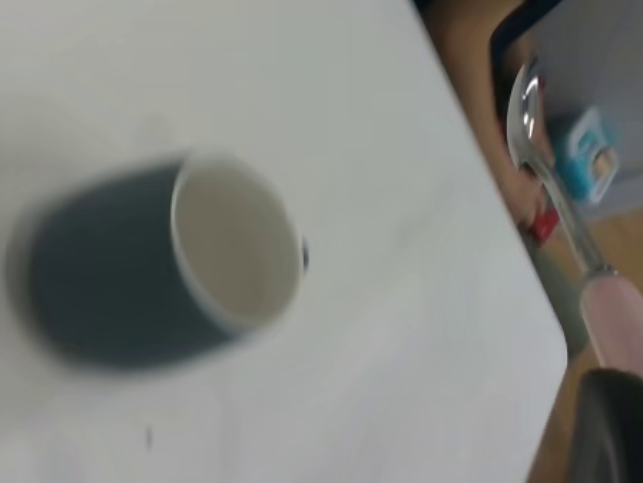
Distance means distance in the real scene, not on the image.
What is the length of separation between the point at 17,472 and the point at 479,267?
19.66 inches

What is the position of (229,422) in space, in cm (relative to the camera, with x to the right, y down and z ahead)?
(-4.8, 9.4, 45.8)

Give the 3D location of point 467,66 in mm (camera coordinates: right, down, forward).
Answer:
(163, -195, 976)

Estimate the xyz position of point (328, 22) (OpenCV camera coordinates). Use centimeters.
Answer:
(0.6, -17.0, 68.1)

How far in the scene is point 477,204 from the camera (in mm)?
812

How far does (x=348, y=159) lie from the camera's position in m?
0.642

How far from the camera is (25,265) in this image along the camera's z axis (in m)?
0.380

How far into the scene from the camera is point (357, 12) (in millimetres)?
726

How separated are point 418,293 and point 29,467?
0.369 meters

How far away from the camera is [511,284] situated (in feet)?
2.712

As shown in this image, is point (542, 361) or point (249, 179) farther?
point (542, 361)

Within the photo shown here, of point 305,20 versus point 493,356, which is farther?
point 493,356

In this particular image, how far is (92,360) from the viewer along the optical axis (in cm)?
37.6

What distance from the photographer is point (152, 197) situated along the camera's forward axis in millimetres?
332

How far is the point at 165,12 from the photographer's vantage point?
1.699 ft

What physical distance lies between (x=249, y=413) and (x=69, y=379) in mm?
117

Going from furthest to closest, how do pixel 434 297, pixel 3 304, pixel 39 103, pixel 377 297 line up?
pixel 434 297
pixel 377 297
pixel 39 103
pixel 3 304

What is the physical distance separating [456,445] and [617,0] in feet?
3.232

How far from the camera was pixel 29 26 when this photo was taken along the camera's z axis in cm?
42.8

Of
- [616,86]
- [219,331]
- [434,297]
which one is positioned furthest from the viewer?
[616,86]

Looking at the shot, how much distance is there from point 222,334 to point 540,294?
0.602 metres

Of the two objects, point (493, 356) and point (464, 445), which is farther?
point (493, 356)

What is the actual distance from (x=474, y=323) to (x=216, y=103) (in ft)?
1.044
